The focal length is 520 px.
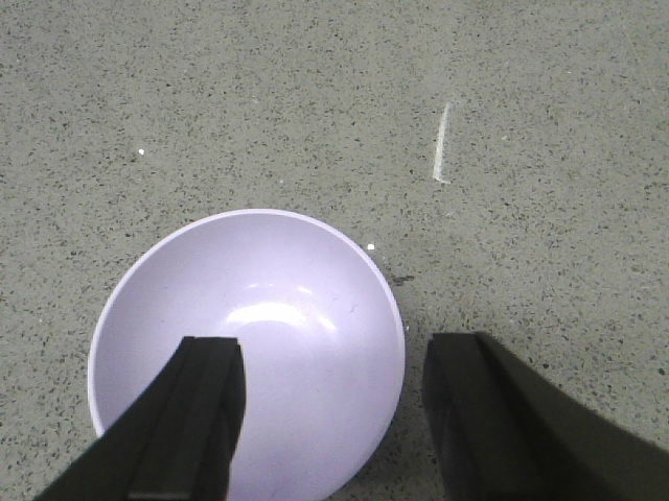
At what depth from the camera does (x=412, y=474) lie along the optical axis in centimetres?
25.1

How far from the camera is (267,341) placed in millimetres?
271

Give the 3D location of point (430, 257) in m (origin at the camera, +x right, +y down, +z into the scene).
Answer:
(0.056, 0.014, 0.303)

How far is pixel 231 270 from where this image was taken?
0.267 metres

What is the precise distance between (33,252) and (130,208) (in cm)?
5.9

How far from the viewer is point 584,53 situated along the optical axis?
1.231 ft

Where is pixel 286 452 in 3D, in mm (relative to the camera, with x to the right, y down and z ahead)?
(-22, 104, 247)

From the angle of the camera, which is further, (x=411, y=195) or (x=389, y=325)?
(x=411, y=195)

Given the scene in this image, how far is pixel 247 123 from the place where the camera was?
13.76 inches

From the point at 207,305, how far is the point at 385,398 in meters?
0.106

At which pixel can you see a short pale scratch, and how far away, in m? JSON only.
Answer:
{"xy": [441, 145], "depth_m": 0.340}

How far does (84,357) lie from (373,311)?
15.9cm

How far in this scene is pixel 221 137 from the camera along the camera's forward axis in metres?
0.345

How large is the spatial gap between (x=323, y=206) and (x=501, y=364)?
0.231 m

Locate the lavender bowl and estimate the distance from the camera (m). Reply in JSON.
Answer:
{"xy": [251, 346], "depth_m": 0.270}

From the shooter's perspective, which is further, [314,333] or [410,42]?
[410,42]

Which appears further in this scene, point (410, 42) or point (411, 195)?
point (410, 42)

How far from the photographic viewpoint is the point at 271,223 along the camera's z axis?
25.5cm

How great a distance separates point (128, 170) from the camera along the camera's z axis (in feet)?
1.094
